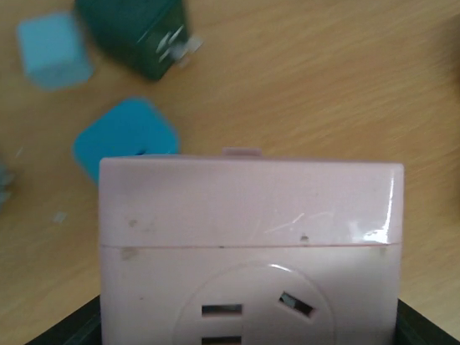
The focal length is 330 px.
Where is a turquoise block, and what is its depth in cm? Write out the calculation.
Location: (132, 129)
Opposite edges: (73, 155), (166, 120)
Apparent size = sqrt((166 - 73)^2 + (155 - 120)^2) = 99 px
Real size: about 7.0 cm
Distance from the camera = focal length * real size / apparent size = 330 * 7.0 / 99 = 23.3 cm
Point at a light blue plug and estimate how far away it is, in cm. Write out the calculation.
Location: (56, 61)
Opposite edges: (22, 60), (83, 44)
Apparent size = sqrt((83 - 22)^2 + (60 - 44)^2) = 63 px
Real size: about 4.4 cm
Distance from the camera = focal length * real size / apparent size = 330 * 4.4 / 63 = 23.0 cm
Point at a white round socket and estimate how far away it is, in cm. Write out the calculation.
Location: (257, 326)
Opposite edges: (176, 324), (333, 326)
Apparent size = sqrt((333 - 176)^2 + (326 - 324)^2) = 157 px
Real size: about 3.0 cm
Distance from the camera = focal length * real size / apparent size = 330 * 3.0 / 157 = 6.3 cm
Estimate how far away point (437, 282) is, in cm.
24.4
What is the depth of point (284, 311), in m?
0.063
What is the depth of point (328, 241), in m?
0.062
